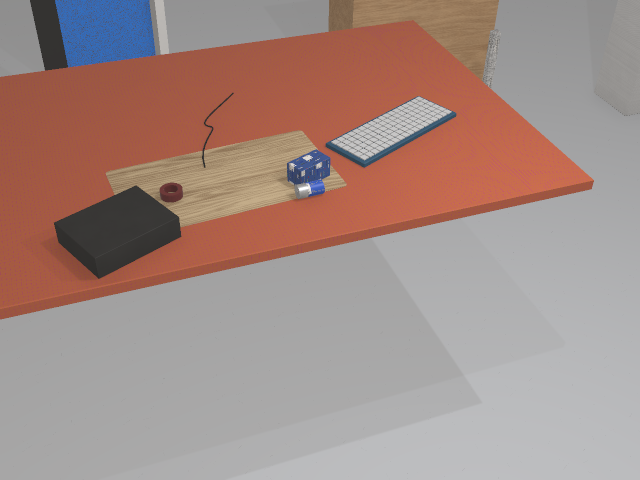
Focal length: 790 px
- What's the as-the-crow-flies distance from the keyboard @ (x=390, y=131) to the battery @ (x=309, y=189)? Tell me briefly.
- ~1.1 ft
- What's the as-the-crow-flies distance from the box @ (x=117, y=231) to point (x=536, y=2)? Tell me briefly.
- ~14.1 ft
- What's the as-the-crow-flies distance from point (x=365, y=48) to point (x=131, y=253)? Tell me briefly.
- ~3.8 ft
